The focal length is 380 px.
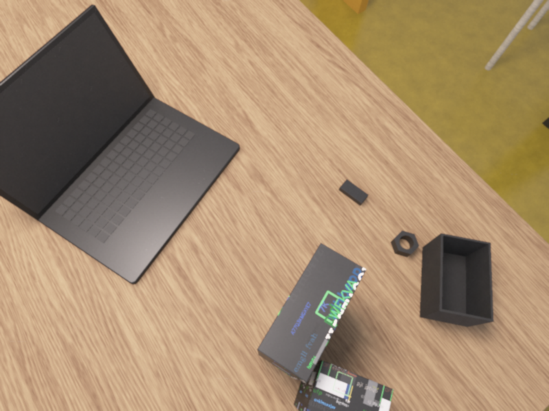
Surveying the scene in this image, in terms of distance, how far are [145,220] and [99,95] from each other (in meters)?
0.238

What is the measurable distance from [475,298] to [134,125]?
686 mm

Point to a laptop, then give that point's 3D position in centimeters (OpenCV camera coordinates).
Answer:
[102,149], at (-32.6, -10.6, 71.6)

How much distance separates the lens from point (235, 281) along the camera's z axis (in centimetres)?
64.0

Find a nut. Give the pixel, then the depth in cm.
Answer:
(409,239), 66.8 cm

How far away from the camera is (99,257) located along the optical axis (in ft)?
2.091

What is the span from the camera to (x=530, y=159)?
1.559 meters

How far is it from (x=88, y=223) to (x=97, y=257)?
0.065 metres

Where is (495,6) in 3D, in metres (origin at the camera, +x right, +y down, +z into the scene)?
(1.117, -1.009, 1.914)

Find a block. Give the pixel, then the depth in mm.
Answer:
(353,192), 697 mm

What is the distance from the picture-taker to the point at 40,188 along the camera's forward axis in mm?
643

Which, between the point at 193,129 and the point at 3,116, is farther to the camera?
the point at 193,129

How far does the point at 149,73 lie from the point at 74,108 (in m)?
0.217

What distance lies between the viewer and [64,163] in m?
0.662

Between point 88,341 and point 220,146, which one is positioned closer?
point 88,341

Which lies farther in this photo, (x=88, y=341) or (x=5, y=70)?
(x=5, y=70)

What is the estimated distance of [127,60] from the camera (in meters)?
0.694

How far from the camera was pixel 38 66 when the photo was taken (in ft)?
1.887

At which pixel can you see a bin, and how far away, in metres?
(458, 281), 0.649 metres

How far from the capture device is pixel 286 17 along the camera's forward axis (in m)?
0.890

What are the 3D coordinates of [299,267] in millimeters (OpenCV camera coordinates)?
(43, 107, 653)
